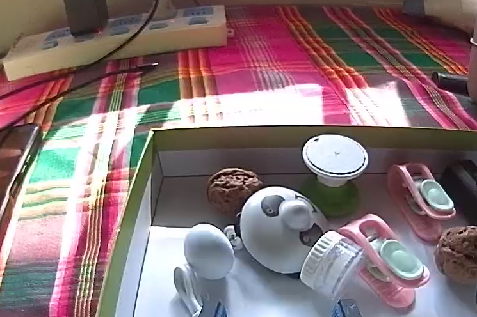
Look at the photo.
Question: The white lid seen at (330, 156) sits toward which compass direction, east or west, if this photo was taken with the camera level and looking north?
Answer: east

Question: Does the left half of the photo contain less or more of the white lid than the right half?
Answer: less

